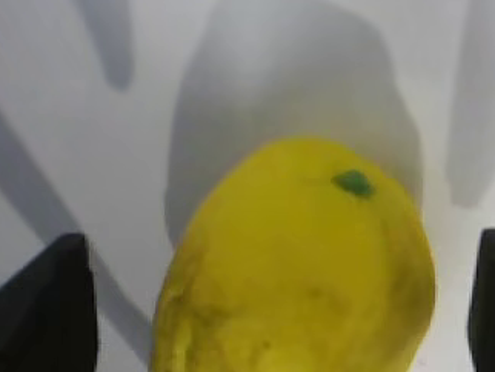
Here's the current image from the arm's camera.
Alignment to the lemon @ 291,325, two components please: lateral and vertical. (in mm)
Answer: In its own frame, the gripper should go toward the lemon @ 291,325 by 2 mm right and 4 mm down.
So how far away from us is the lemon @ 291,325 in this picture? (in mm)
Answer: The distance from the camera to the lemon @ 291,325 is 118 mm.
